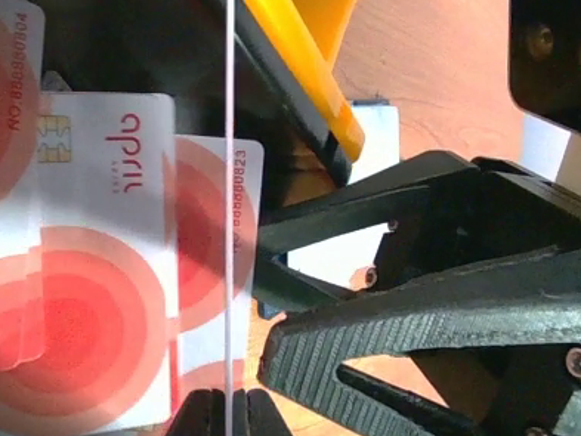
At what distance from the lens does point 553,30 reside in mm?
148

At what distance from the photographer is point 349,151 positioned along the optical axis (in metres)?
0.173

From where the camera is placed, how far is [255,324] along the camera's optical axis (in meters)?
0.282

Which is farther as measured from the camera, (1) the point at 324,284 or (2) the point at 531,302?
(1) the point at 324,284

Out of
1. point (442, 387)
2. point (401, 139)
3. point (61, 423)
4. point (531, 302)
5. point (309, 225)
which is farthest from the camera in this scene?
point (401, 139)

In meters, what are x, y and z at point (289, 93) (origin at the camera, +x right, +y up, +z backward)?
(-0.001, 0.030, -0.140)

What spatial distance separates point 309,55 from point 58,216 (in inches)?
2.90

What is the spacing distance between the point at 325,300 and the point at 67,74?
99mm

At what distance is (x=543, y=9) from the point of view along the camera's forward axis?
0.489ft

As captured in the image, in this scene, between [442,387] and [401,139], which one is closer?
[442,387]

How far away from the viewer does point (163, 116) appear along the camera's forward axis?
145 mm

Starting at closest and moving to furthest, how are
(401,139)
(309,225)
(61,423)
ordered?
(61,423) < (309,225) < (401,139)

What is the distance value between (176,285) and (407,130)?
32.2 cm

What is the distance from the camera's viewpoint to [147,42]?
0.132 metres

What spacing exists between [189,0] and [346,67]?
9.43 inches

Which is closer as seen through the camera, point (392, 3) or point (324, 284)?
point (324, 284)

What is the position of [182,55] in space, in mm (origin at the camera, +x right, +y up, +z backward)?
(-25, 38, -134)

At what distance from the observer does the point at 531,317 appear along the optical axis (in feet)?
0.389

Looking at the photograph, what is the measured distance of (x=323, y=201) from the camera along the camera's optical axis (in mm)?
164

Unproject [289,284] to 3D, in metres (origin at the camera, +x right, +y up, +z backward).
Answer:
(-0.001, -0.019, -0.167)

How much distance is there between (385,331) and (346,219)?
2.03 inches

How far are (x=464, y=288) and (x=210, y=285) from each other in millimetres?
65

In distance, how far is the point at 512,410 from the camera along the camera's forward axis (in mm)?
140
